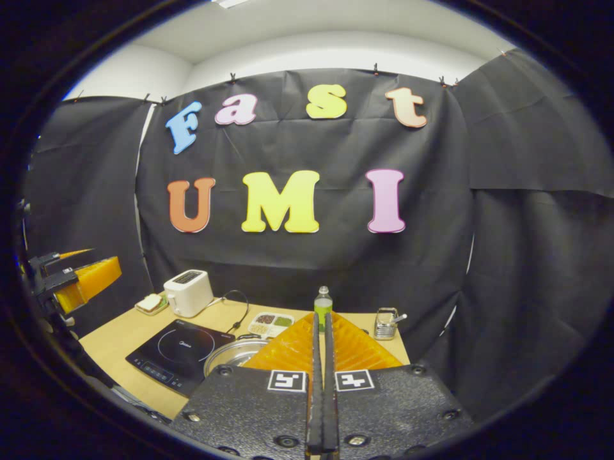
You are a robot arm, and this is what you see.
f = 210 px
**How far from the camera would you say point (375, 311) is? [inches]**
~34.5 in.

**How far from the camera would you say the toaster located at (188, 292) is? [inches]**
~26.7 in.

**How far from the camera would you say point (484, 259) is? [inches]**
~25.0 in.

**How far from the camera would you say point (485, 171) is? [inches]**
~24.6 in.

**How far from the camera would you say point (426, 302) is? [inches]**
~32.3 in.

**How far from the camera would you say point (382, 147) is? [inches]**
~32.4 in.

